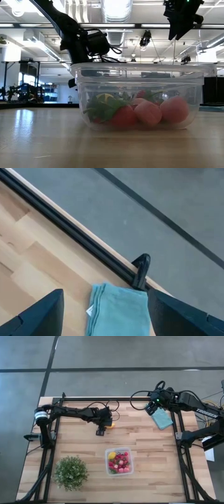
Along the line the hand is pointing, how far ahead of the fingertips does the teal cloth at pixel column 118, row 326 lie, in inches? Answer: Roughly 8.4 inches.
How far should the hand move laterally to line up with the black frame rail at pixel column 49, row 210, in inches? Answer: Left by 3.9 inches.
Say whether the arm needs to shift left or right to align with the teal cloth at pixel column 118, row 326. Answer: Right.
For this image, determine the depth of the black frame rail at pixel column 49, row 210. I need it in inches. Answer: Roughly 16.5 inches.
